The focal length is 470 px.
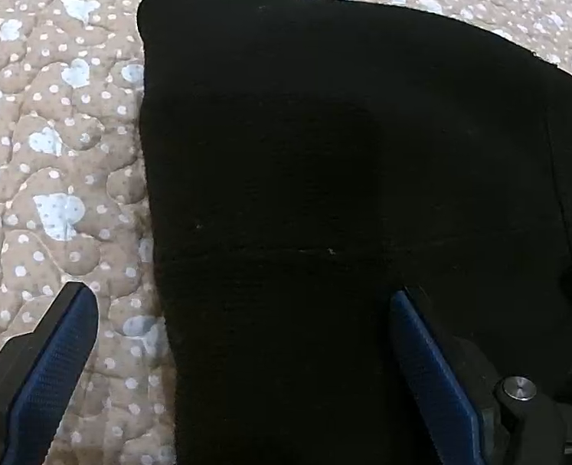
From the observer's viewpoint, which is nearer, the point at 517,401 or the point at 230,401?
the point at 517,401

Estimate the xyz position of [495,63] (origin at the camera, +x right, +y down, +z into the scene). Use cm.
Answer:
(8.5, -6.4, 16.5)

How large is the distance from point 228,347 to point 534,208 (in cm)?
12.2

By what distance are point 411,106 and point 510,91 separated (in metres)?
0.057

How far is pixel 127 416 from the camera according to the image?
12.7cm

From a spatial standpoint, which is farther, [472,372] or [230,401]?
[230,401]

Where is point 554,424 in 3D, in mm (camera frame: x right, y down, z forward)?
(48, 35, 69)

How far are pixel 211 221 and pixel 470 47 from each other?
122 millimetres

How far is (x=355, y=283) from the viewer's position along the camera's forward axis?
0.123 metres

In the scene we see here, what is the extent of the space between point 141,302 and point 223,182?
5.2 centimetres

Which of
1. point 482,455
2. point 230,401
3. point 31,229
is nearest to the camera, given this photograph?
point 482,455

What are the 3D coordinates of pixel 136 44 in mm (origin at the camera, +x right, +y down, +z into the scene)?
(-60, -76, 175)

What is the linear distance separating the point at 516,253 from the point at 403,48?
0.080m

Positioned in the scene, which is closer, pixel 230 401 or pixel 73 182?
pixel 230 401

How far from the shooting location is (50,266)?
135 millimetres

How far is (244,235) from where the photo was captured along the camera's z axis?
114 millimetres

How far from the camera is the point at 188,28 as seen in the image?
0.136 metres

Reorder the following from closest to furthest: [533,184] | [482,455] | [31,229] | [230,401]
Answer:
1. [482,455]
2. [230,401]
3. [31,229]
4. [533,184]

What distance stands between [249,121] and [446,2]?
21.5cm

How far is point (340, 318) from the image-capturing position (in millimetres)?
119

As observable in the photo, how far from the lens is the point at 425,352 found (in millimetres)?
97

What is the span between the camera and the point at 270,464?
0.106 metres

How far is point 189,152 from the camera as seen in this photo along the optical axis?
0.394 ft
